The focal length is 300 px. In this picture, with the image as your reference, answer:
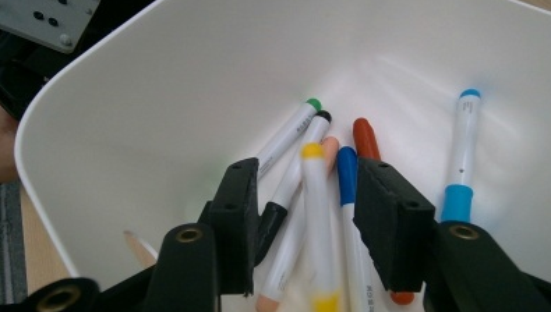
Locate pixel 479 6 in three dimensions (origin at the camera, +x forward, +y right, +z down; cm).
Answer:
(20.3, 13.8, -10.2)

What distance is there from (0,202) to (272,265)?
4.216 ft

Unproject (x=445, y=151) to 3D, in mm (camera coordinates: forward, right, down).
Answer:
(235, 134, -4)

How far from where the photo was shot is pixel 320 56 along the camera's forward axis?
250 millimetres

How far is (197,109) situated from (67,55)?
0.327 ft

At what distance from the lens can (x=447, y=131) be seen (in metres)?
0.242

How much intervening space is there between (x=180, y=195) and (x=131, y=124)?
7.1 centimetres

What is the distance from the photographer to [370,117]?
260 mm

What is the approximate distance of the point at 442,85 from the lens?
0.254 meters

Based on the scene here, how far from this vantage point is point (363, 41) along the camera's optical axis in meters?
0.267

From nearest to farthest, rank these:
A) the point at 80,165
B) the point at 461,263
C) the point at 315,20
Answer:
the point at 461,263
the point at 80,165
the point at 315,20

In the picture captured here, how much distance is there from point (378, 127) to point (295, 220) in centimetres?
10.7

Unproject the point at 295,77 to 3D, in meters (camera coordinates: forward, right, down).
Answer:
(0.242, 0.016, -0.063)

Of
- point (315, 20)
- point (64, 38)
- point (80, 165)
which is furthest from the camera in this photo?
point (315, 20)

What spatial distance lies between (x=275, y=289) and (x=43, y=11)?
0.227 metres

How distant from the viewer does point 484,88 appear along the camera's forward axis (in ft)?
0.765

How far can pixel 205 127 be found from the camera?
0.202 meters

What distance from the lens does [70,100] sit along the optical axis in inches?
5.05

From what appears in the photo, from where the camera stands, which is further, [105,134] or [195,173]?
[195,173]

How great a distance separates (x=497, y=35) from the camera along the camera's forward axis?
0.674 ft

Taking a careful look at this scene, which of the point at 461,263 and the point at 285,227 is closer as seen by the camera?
the point at 461,263

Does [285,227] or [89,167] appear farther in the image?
[285,227]
